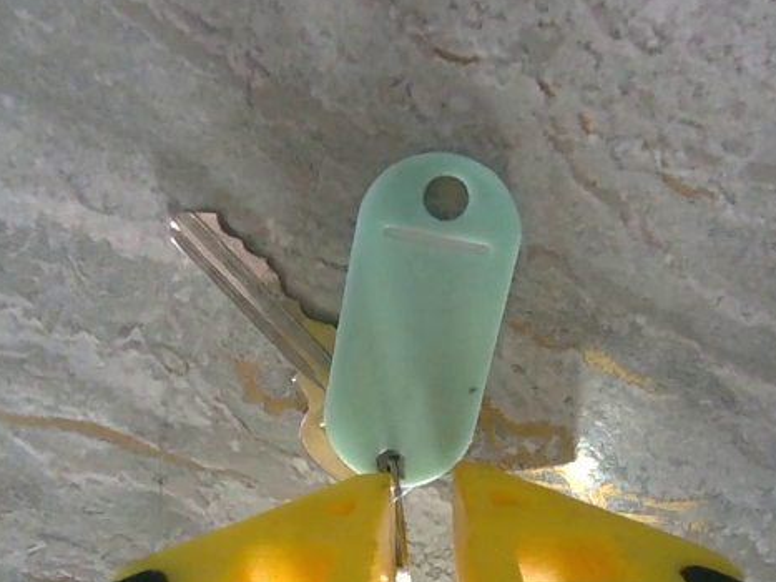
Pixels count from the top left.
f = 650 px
Robot, is the keys at <419, 315> under 50 mm from your finger tips?
Answer: Yep
